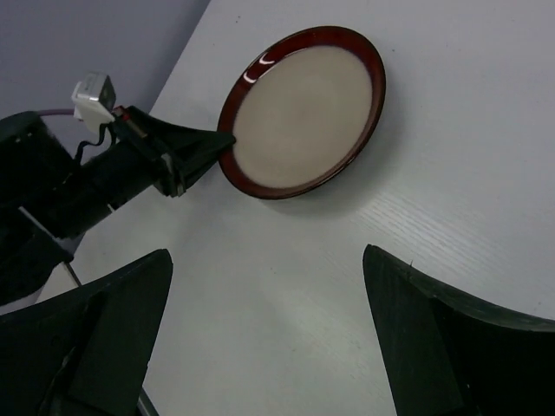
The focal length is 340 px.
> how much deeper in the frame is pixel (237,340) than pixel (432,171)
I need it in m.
0.073
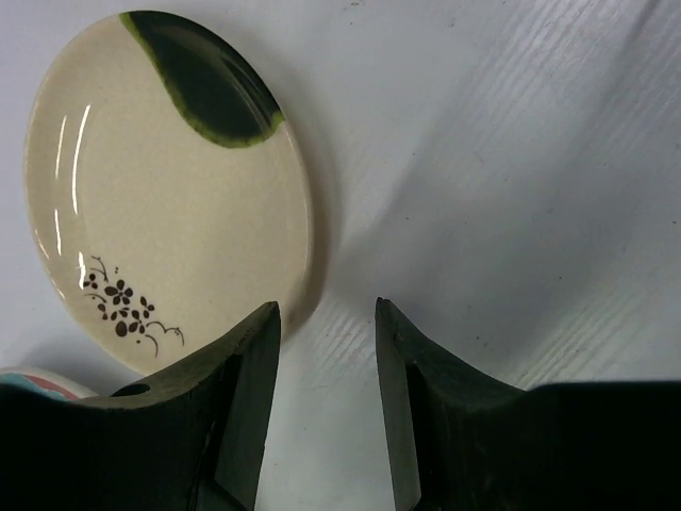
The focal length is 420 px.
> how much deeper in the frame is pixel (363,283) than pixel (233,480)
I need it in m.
0.073
